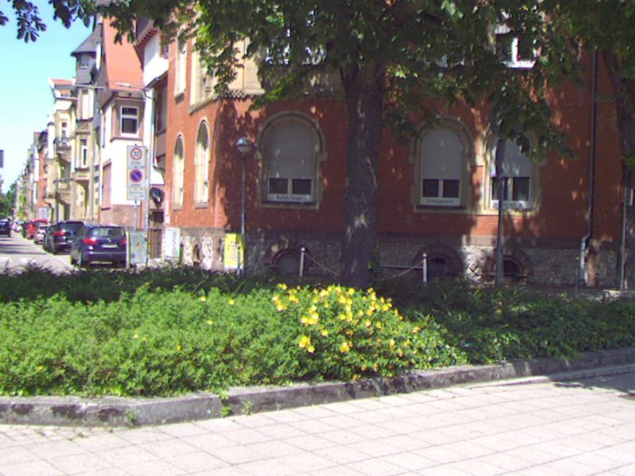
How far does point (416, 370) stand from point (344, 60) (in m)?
3.92

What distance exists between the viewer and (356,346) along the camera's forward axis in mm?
7097

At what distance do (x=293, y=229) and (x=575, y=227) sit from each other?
812 cm

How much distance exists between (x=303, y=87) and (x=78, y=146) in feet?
137

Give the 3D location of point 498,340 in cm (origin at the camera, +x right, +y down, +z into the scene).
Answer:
(184, 100, 871)

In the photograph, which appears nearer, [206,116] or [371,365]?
[371,365]

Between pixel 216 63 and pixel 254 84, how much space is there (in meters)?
5.08

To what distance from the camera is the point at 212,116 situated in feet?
85.0

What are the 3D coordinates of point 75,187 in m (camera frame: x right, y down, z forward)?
(-21.39, -4.27, 73.43)

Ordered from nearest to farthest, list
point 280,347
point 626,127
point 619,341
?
point 280,347
point 619,341
point 626,127

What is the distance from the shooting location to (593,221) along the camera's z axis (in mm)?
24312

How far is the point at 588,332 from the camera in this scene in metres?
9.90

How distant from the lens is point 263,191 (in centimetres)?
2514

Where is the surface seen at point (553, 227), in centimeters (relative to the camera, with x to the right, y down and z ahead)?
(677, -31, 2466)

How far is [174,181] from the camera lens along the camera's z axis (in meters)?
32.3

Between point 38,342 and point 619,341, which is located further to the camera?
point 619,341

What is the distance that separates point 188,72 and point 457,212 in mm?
11352

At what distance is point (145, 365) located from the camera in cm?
585

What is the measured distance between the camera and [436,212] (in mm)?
25124

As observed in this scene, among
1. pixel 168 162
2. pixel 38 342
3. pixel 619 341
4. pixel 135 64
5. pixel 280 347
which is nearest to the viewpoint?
pixel 38 342

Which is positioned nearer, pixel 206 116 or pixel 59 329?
pixel 59 329

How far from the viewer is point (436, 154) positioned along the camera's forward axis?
83.2ft

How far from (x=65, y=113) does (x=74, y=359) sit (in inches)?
2986
